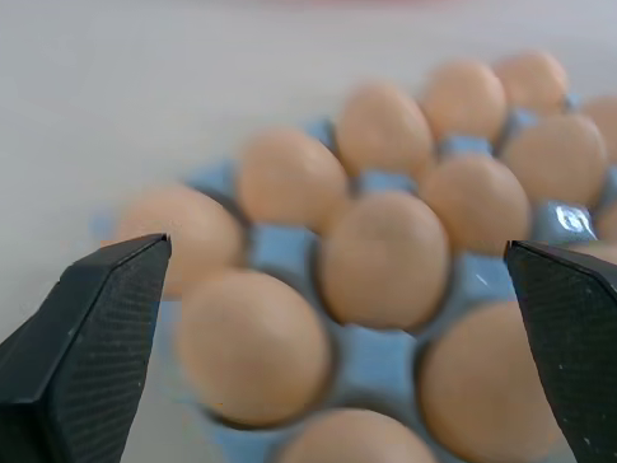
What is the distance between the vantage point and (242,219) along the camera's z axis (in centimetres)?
16.1

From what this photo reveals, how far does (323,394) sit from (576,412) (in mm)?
60

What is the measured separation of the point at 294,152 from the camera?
16.1 cm

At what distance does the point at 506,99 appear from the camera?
0.24m

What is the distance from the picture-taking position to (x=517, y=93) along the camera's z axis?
0.772ft

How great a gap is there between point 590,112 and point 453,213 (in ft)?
0.35

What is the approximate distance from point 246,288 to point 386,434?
0.154ft

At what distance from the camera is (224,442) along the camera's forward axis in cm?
11.3

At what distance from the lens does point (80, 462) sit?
0.06m

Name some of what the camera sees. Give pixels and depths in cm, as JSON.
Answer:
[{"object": "corner eggs", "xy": [249, 345], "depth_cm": 11.6}]

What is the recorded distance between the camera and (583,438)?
7.6 centimetres

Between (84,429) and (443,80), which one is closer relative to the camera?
(84,429)

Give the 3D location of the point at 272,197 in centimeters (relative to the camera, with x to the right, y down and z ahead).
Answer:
(-1.1, -1.0, 15.4)

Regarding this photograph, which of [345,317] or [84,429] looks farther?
[345,317]

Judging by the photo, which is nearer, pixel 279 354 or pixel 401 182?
pixel 279 354

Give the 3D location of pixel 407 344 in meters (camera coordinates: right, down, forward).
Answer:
(0.026, 0.029, 0.131)

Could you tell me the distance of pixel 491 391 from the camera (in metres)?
0.11

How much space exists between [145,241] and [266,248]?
0.184 ft
